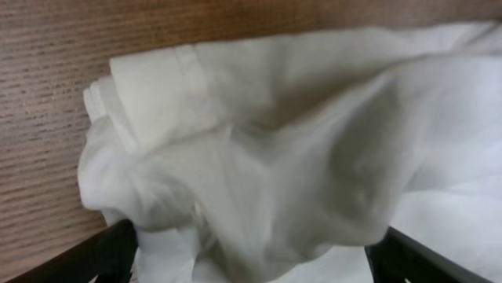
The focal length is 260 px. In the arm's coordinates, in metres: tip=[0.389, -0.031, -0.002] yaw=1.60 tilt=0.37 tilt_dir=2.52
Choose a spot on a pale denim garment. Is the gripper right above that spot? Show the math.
Pale denim garment: pixel (278, 144)
Spot straight below the gripper: (247, 229)
Gap right in the picture ≈ 0.013 m
Gap up in the picture ≈ 0.033 m
Picture right, in the arm's axes = (cos(yaw), sin(yaw)) = (cos(1.60), sin(1.60)) = (-0.029, 1.000)
Picture up, in the arm's axes = (-sin(yaw), cos(yaw)) = (-1.000, -0.029)
Move = gap right × picture right + gap up × picture up = 0.013 × (-0.029, 1.000) + 0.033 × (-1.000, -0.029) = (-0.033, 0.012) m
Target = tip + move = (0.389, -0.031) + (-0.033, 0.012) = (0.356, -0.019) m
Length of the move = √((-0.033)² + 0.012²) = 0.035 m
Lined up (within 0.02 m)? 0.035 ≥ 0.02, so no
